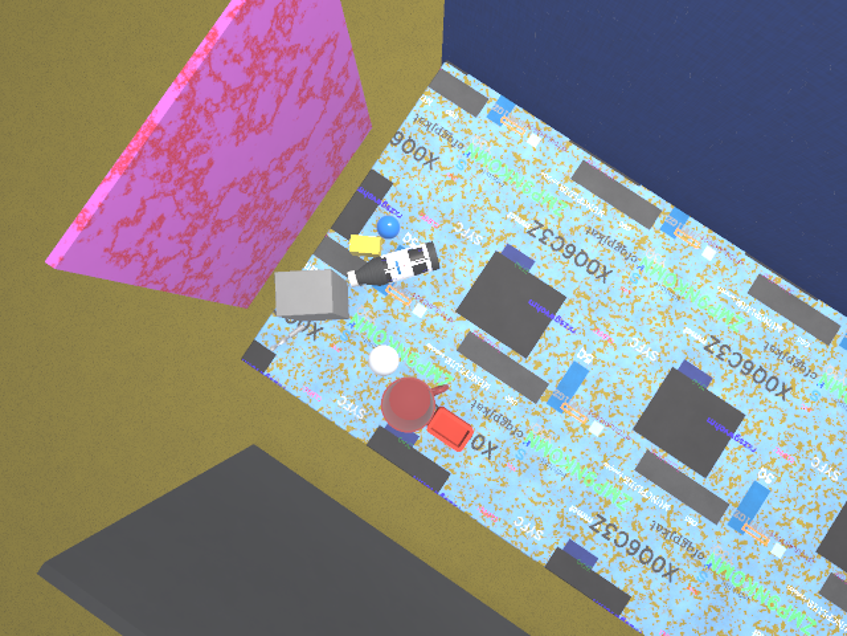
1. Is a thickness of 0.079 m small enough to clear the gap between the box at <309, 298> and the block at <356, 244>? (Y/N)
N.
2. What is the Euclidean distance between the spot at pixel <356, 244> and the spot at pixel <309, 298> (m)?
0.173 m.
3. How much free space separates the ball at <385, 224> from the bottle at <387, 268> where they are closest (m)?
0.028 m.
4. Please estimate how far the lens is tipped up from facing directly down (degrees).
3°.
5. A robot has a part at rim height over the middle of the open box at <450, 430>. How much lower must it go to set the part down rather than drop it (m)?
0.027 m.
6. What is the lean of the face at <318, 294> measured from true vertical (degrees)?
90°.
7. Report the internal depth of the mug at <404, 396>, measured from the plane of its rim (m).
0.085 m.
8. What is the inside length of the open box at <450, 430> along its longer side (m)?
0.062 m.
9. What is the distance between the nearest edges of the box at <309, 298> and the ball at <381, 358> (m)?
0.076 m.
